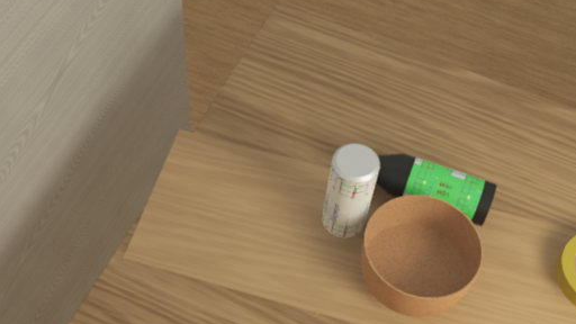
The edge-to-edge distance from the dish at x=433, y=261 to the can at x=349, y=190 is 1cm.
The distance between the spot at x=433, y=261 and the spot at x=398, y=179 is 11cm.
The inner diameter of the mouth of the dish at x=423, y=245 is 13cm.
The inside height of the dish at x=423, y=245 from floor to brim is 6cm.
